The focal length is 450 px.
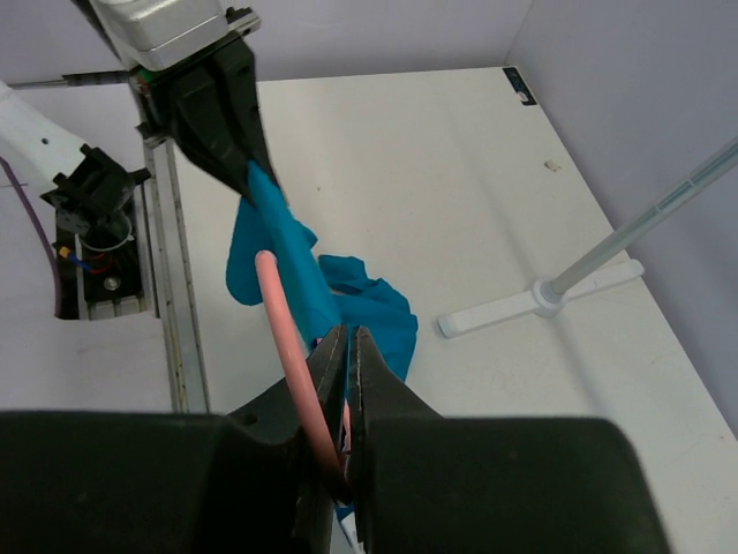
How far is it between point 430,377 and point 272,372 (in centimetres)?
21.1

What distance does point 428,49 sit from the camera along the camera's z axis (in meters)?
0.90

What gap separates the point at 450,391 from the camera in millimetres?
611

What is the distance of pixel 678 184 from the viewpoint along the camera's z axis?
45.2cm

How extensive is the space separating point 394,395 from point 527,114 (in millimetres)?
935

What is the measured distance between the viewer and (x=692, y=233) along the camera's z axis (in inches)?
26.65

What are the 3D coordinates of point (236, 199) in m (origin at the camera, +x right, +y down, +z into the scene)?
(-0.202, -0.129, 0.689)

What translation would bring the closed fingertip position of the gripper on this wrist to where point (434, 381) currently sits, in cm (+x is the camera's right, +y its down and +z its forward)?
(9.4, 11.6, 46.4)

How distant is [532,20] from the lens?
0.89 meters

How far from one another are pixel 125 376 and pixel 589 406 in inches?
24.40

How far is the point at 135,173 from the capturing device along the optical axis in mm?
613

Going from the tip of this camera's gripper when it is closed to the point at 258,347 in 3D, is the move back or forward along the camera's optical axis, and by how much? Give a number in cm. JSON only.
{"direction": "forward", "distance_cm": 44.3}

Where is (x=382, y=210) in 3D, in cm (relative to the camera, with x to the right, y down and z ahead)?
(2.1, -11.7, 72.7)

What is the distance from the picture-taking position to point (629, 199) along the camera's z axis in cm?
77.0

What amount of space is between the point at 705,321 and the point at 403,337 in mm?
472

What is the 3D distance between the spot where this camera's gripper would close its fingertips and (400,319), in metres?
0.47

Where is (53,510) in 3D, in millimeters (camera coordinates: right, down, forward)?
(-22, 16, 31)

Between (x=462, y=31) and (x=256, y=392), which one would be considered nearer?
(x=256, y=392)

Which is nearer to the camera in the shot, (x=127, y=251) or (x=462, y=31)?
(x=127, y=251)

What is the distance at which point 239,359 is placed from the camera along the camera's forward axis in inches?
22.90

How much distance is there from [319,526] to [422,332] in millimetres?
582

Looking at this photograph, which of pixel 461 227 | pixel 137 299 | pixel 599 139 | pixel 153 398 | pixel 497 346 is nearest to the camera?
pixel 153 398

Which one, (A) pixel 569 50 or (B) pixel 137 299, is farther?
(A) pixel 569 50

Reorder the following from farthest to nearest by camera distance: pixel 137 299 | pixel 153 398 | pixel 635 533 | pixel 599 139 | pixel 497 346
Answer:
pixel 599 139, pixel 497 346, pixel 137 299, pixel 153 398, pixel 635 533

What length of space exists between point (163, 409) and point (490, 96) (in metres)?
0.81

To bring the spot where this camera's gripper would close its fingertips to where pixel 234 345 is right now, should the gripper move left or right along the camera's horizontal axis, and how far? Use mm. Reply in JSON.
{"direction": "left", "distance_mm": 169}

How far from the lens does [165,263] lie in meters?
0.63
